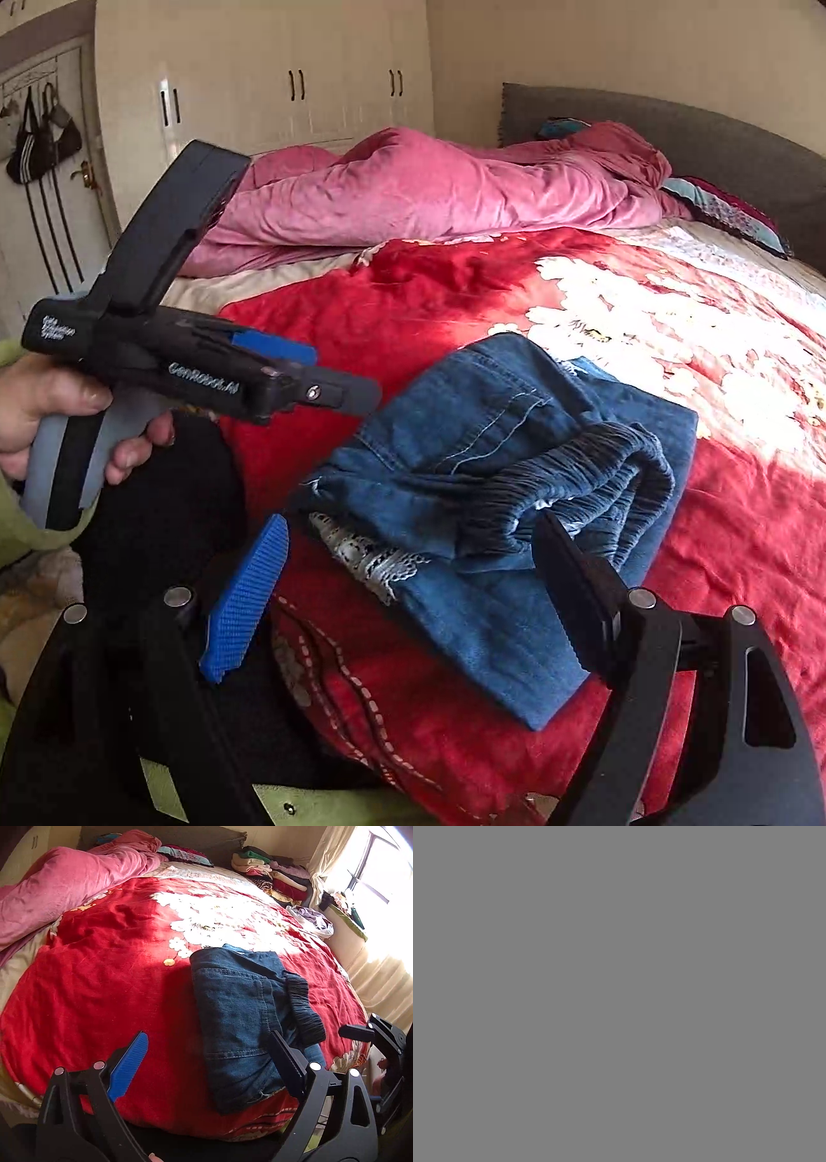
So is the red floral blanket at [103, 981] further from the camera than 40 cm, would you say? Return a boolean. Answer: False
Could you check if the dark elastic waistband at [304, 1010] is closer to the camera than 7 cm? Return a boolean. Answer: False
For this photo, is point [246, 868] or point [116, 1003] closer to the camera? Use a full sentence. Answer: Comparing point [246, 868] with point [116, 1003], the nearer to the camera is point [116, 1003].
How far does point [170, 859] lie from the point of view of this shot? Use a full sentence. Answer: The distance from the camera to point [170, 859] is 114.8 cm.
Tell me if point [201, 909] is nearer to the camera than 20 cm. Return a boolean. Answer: False
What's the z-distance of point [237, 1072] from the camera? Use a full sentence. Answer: The camera sees point [237, 1072] at a depth of 12.9 cm.
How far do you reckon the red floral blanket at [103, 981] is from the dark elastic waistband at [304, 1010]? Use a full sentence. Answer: In the real scene, the red floral blanket at [103, 981] and the dark elastic waistband at [304, 1010] are separated by 25.4 cm, point to point.
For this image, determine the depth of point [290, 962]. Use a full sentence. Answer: Along the camera's viewing axis, point [290, 962] is 33.4 cm out.
